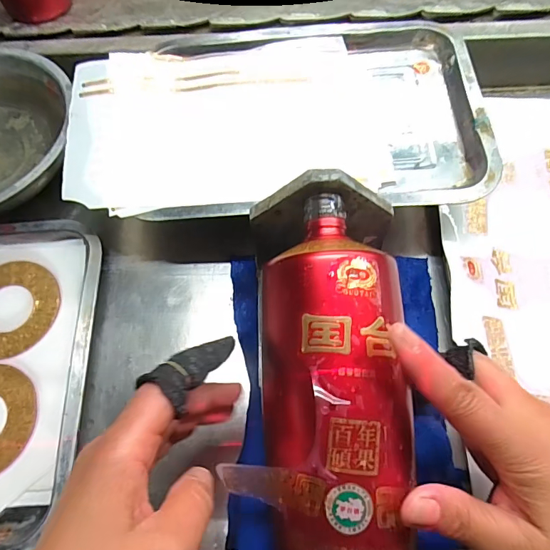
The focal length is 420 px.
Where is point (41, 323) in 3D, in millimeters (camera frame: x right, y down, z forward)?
(-194, 40, 353)

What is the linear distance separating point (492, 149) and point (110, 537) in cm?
35.5

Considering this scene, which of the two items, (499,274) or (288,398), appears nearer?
(288,398)

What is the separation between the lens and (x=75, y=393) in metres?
0.313

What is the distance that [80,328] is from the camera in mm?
336

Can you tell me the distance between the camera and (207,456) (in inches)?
13.58

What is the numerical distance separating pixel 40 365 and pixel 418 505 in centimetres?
28.8

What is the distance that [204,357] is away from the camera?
0.732 feet

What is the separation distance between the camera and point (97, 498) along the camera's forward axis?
17.4cm

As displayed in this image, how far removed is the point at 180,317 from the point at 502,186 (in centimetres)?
31.6

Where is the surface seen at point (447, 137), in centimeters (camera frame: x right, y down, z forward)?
(14.7, -11.7, 36.1)

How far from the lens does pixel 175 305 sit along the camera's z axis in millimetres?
361

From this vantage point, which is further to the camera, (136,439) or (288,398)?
(288,398)

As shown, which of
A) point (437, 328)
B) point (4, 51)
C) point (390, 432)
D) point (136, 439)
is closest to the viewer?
point (136, 439)

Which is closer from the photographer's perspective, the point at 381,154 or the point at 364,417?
the point at 364,417

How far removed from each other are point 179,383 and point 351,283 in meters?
0.099

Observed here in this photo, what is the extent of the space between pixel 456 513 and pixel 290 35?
412mm

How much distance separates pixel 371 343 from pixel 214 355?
83mm

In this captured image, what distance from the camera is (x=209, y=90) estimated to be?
40.1cm

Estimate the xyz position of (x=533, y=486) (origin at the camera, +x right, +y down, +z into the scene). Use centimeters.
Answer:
(11.6, 9.5, 19.0)

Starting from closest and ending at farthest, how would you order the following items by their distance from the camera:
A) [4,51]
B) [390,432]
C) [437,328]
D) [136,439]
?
[136,439] → [390,432] → [437,328] → [4,51]

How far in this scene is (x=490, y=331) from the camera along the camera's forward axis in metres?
0.329

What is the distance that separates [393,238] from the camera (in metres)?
0.495
